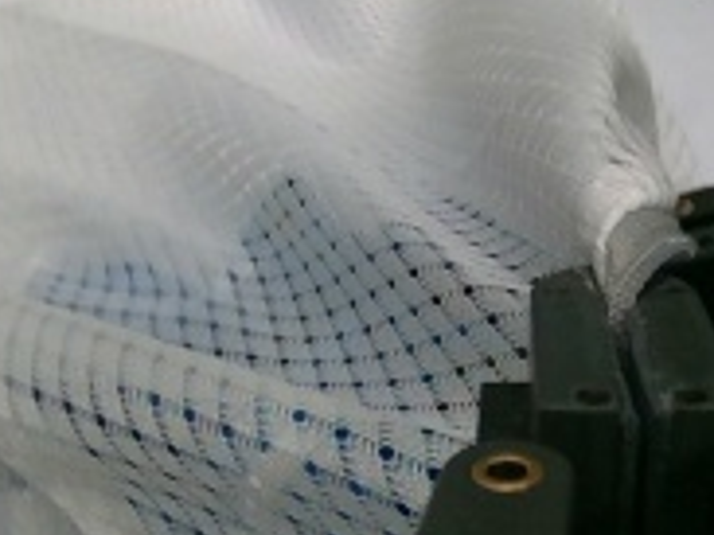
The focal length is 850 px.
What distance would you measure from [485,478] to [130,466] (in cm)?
12.9

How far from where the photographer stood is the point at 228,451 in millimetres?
179

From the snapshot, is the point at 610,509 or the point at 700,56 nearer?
the point at 610,509

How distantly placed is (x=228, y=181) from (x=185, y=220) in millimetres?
16

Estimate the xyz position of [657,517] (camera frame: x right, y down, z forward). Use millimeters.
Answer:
(27, 23, 72)

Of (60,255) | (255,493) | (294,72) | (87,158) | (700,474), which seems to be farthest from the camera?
(294,72)

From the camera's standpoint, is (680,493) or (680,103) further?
(680,103)

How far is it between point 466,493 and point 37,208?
216 mm

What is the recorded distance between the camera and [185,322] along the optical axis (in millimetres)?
229

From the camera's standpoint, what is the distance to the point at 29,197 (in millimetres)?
260

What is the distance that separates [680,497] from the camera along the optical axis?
0.07 m

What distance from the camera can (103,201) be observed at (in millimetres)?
261

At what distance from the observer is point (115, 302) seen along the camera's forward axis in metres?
0.25

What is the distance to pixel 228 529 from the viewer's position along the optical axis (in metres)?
0.18

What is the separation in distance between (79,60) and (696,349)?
28.1 centimetres

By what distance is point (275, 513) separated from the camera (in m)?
0.18

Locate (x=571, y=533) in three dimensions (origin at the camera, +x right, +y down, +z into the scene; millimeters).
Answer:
(16, 20, 62)
